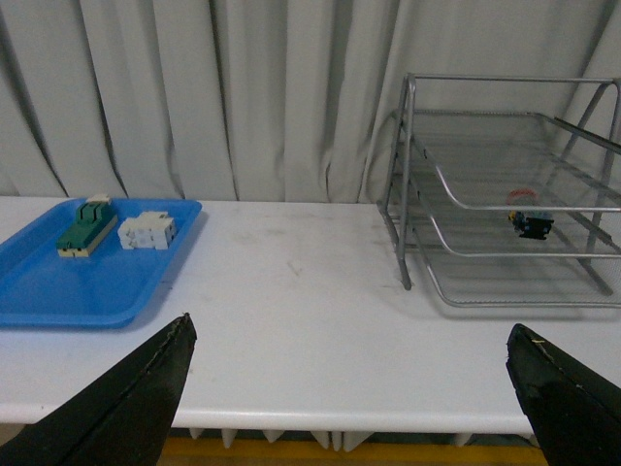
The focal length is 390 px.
Give me the depth of pixel (240,347).
[A] 675 mm [B] 438 mm
-> [B] 438 mm
Pixel (108,42) and pixel (216,361): which is further from the camera?
[A] pixel (108,42) [B] pixel (216,361)
-> [A] pixel (108,42)
Depth reading at pixel (590,123)?
[A] 624 mm [B] 419 mm
-> [A] 624 mm
Tell me how far into the scene pixel (447,124) sits, measured from the camera.
[A] 650 mm [B] 947 mm
-> [A] 650 mm
